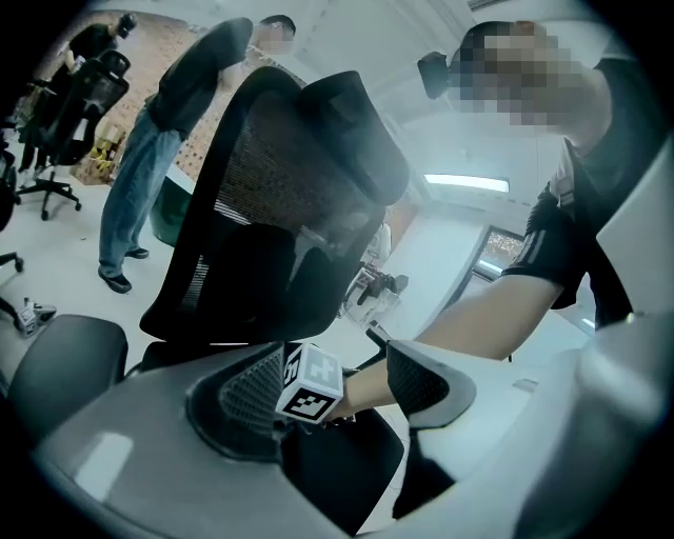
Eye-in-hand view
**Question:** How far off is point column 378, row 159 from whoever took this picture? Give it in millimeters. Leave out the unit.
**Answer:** 350

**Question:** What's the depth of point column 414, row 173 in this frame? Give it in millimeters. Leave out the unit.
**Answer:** 2450

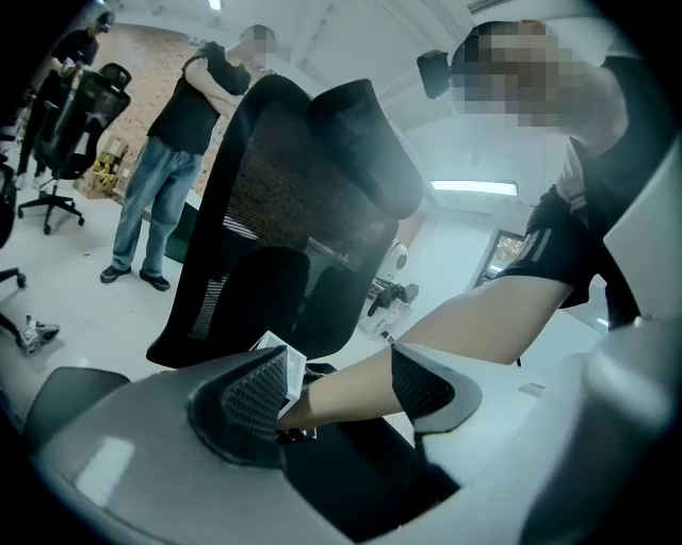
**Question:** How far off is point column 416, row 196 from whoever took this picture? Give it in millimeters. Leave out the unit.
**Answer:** 382

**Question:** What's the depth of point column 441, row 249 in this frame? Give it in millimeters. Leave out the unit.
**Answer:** 2589

